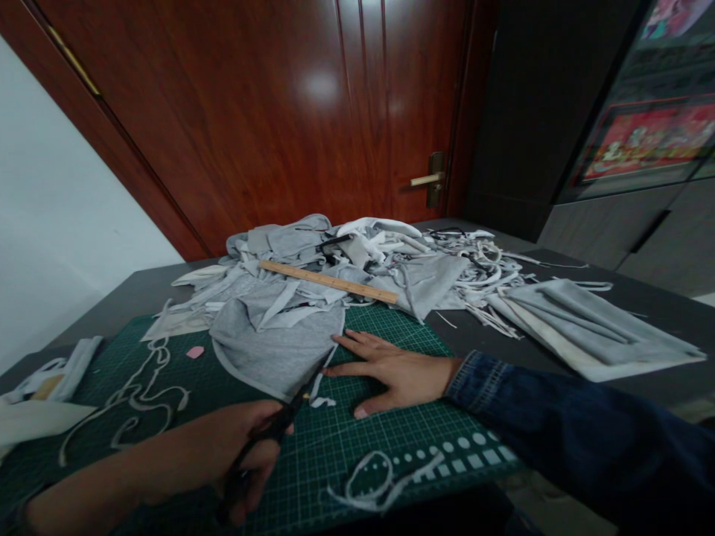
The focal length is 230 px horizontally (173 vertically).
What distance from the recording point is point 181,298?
1.926 feet

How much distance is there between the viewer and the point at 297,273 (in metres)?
0.49

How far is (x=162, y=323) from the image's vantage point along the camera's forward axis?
1.474 feet

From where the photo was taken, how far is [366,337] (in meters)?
0.38

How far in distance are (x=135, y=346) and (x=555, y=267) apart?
0.87 m

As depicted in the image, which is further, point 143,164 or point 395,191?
point 395,191

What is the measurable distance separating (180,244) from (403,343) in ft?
2.55

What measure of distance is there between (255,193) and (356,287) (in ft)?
1.79

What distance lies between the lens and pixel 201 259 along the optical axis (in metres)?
0.78

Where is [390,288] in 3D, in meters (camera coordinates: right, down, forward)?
(0.060, 0.051, 0.447)

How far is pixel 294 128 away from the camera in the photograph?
2.117 ft

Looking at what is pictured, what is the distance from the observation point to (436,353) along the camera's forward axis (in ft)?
1.17

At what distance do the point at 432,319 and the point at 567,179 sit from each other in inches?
22.19

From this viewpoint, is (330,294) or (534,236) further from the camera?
(534,236)

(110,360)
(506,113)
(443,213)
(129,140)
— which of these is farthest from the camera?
(443,213)

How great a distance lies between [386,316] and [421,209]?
638 mm

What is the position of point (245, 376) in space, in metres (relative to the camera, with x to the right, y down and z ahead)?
(-0.163, 0.212, 0.334)

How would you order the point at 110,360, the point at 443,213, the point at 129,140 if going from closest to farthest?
the point at 110,360, the point at 129,140, the point at 443,213

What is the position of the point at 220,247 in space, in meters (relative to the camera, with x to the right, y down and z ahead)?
(-0.469, -0.092, 0.779)

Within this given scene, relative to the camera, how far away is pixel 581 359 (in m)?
0.32

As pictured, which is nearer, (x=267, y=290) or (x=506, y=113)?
(x=267, y=290)

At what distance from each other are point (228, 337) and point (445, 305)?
1.285 ft

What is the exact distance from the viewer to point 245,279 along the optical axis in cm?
51.3
